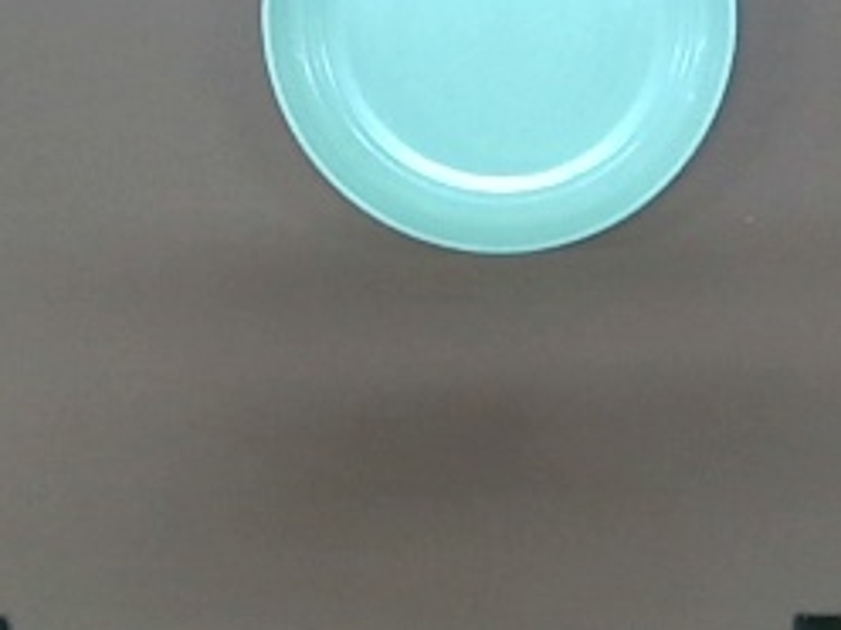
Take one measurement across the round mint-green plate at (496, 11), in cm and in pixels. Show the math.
Real size ≈ 19.6 cm
Opposite edges: (266, 16), (734, 16)
Apparent size = 734 − 266 = 468 px
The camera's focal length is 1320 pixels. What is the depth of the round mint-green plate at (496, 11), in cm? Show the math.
Distance from the camera = focal length × real size ÷ apparent size = 1320 × 19.6 ÷ 468 = 55.3 cm
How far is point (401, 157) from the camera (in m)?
0.574
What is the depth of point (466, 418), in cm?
60.0
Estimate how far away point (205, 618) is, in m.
0.619
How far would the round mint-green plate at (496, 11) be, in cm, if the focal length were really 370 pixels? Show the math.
Distance from the camera = focal length × real size ÷ apparent size = 370 × 19.6 ÷ 468 = 15.5 cm
